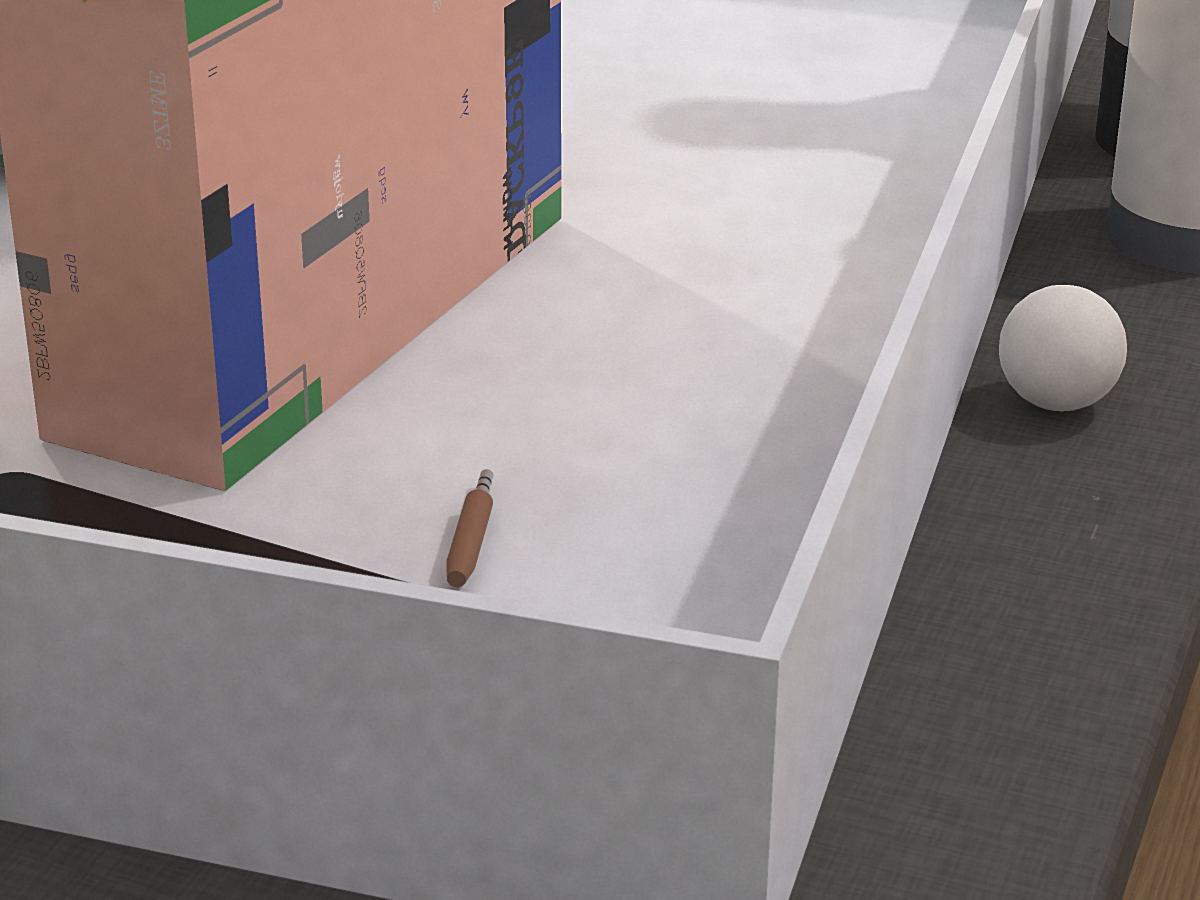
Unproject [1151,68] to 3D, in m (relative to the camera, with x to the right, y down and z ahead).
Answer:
(0.167, -0.116, 0.722)

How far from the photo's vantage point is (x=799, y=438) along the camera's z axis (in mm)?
645

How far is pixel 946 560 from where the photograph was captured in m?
0.597

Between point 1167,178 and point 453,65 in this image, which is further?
point 1167,178

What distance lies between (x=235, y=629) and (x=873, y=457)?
14.3 cm

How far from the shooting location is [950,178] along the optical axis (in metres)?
0.798

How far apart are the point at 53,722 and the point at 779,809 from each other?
15.1 cm

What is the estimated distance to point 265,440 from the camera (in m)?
0.630

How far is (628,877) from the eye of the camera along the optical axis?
0.464m

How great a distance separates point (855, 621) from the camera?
52.3 centimetres

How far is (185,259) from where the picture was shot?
1.927 feet

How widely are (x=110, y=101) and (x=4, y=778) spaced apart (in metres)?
0.171

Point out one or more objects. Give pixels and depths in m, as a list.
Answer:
- plug (470,531): 0.589 m

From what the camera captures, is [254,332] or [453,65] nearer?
[254,332]

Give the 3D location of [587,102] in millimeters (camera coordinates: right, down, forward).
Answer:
(-4, -125, 855)

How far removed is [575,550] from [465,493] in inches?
1.57

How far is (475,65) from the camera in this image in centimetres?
68.9
